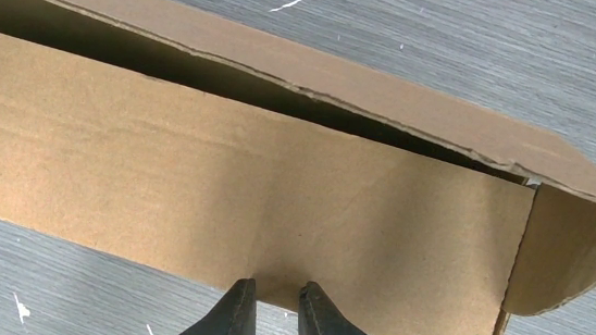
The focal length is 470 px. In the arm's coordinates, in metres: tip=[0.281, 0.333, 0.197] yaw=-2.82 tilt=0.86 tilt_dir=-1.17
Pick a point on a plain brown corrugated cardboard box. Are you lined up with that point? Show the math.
Plain brown corrugated cardboard box: at (210, 169)
Spot straight below the gripper: (274, 291)
Offset right in the image ≈ -0.021 m
Offset up in the image ≈ 0.040 m
Image right, in the arm's axes = (cos(yaw), sin(yaw)) = (cos(-2.82), sin(-2.82)) = (-0.949, -0.316)
Image up, in the arm's axes = (-sin(yaw), cos(yaw)) = (0.316, -0.949)
Move = offset right * image right + offset up * image up = -0.021 * (-0.949, -0.316) + 0.040 * (0.316, -0.949) = (0.033, -0.031) m
Goal = tip + move = (0.281, 0.333) + (0.033, -0.031) = (0.314, 0.302) m
Length of the move = sqrt(0.033^2 + (-0.031)^2) = 0.045 m
Lined up (within 0.02 m)? 0.045 >= 0.02, so no
